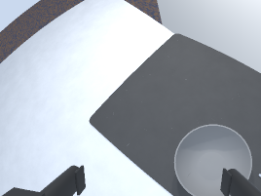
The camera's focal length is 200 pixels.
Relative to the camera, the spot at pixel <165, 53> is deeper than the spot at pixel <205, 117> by 5.9in.
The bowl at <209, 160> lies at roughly 15.7in from the camera.
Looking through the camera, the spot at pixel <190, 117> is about 18.6in away.
